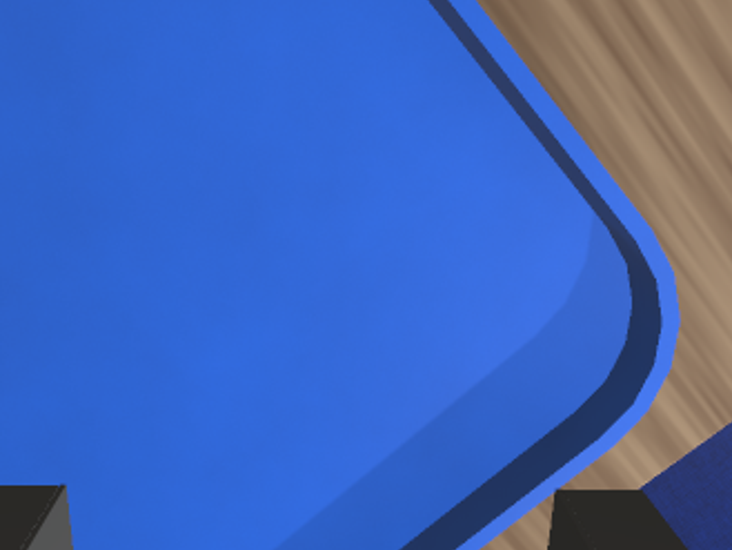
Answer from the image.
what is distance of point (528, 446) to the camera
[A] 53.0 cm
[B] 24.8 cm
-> B
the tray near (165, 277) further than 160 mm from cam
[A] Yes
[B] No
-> A
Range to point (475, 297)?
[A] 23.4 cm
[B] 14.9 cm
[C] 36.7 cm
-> A
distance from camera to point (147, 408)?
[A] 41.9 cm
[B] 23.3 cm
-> B
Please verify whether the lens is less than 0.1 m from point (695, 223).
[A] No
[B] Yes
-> A
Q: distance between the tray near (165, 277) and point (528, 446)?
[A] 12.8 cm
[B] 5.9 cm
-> A
